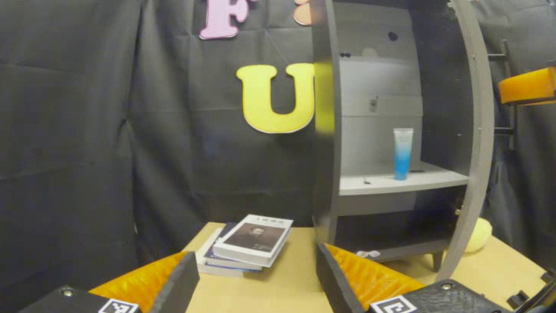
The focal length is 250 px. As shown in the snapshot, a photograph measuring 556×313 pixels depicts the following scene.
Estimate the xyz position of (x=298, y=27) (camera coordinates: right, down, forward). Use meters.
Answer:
(0.117, -0.717, 1.056)

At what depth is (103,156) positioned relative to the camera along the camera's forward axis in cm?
86.5

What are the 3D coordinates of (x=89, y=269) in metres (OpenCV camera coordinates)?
(-0.773, 0.585, 0.711)

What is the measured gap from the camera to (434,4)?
1.779 feet

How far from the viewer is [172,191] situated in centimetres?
112.8

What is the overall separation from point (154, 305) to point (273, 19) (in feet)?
4.263

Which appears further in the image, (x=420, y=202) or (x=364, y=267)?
(x=420, y=202)

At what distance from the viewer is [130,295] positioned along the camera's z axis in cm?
8.7

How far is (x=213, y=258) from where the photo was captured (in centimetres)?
70.7

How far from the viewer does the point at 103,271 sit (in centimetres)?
78.3

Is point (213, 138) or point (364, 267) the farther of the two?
point (213, 138)

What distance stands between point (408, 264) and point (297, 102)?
0.872 metres

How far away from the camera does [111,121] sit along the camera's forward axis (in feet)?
3.007

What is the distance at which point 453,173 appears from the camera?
62.1 cm

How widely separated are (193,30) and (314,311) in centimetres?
141.7

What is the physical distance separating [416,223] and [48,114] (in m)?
1.383

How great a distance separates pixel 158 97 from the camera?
41.39 inches

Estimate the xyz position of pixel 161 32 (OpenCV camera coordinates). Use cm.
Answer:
(-61.5, -73.9, 104.1)

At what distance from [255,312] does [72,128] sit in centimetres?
95.7

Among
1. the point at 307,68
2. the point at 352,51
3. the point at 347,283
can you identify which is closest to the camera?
the point at 347,283

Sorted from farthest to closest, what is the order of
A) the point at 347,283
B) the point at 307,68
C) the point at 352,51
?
the point at 307,68 → the point at 352,51 → the point at 347,283

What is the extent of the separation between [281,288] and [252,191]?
56.6 centimetres

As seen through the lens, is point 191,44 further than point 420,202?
Yes
